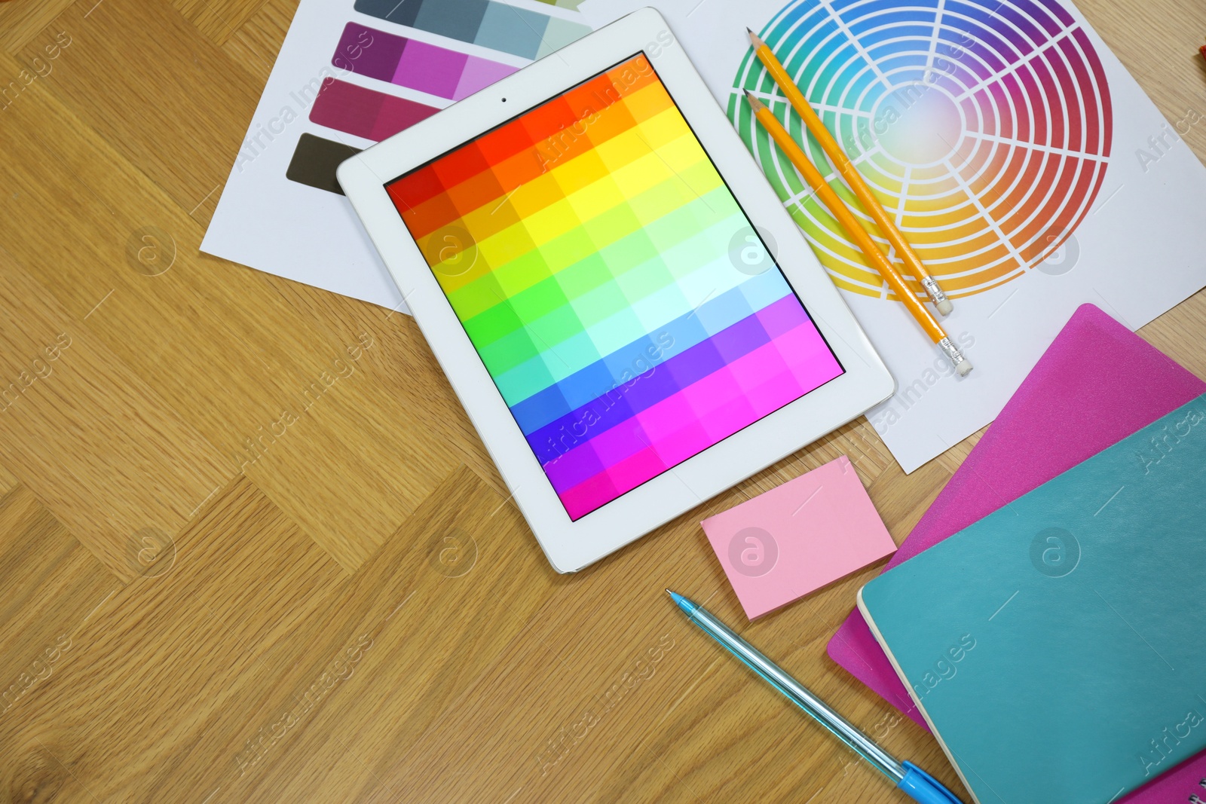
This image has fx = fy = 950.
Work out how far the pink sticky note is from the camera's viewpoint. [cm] Depth: 46.0 cm.
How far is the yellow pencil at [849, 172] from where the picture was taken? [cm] Close to 48.3 cm.
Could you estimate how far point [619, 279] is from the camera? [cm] The camera is 46.1 cm from point [619, 279].
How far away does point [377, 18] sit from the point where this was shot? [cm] Depth: 50.4 cm.
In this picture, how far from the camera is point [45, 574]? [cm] Depth: 46.4 cm.
